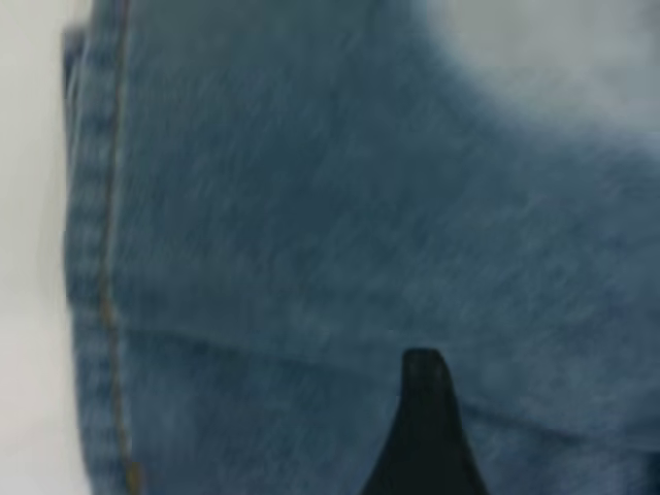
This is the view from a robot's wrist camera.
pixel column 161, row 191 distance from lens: 23.7 cm
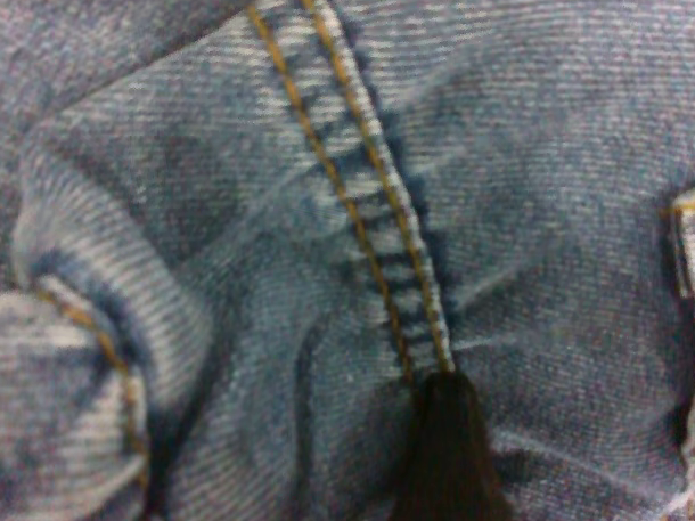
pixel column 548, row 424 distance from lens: 11.6 cm
